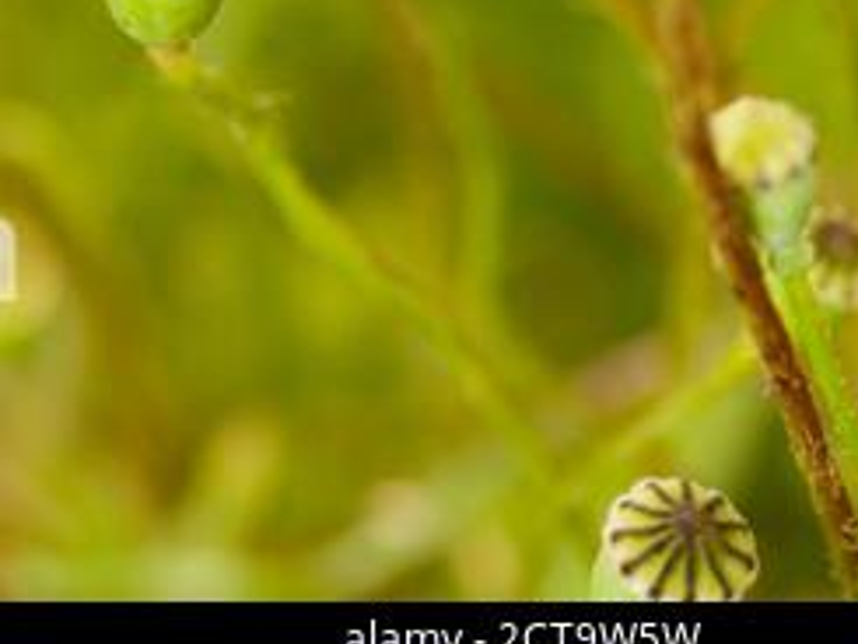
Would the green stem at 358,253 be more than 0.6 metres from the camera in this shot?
No.
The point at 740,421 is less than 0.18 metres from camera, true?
No.
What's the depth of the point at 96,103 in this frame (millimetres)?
Depth: 384 millimetres.
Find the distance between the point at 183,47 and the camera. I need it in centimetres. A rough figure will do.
It's roughly 25 centimetres from the lens.
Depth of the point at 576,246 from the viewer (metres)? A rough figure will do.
Depth: 0.37 metres.
